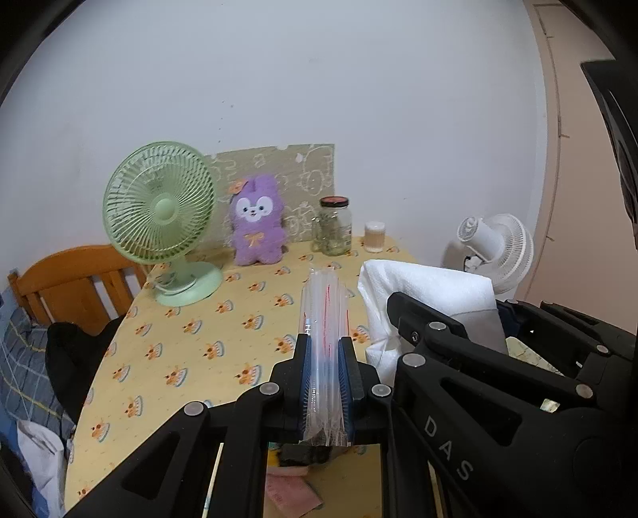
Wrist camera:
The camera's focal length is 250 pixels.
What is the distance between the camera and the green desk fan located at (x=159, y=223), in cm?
32.6 centimeters.
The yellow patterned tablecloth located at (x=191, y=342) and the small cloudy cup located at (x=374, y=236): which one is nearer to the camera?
The yellow patterned tablecloth is nearer the lens.
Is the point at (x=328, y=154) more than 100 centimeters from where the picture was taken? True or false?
False
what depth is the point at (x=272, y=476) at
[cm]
Estimated at 18.3 centimeters.
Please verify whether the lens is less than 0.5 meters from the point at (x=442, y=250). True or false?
False
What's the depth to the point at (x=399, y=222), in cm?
Approximately 74.9 centimeters.
